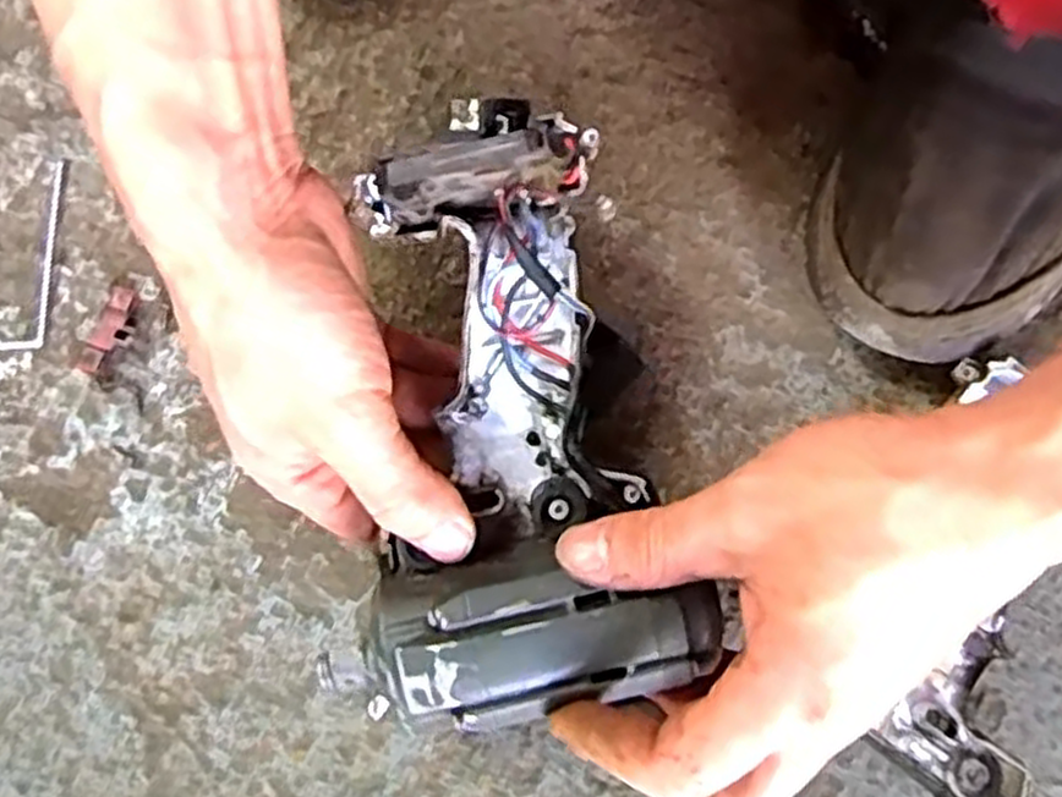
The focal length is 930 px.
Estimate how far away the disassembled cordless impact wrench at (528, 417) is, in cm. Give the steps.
Edges: (463, 100), (602, 702)
True span across the view ≈ 21.2 cm
Span in the image = √((602 - 463)² + (702 - 100)²) = 618 px
Distance = focal length · true span / span in the image = 930 · 21.2 / 618 = 31.9 cm
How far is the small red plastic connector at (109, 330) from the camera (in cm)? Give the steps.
Edges: (132, 288), (87, 375)
True span across the view ≈ 4.1 cm
Span in the image = √((132 - 87)² + (375 - 288)²) = 98 px
Distance = focal length · true span / span in the image = 930 · 4.1 / 98 = 38.9 cm
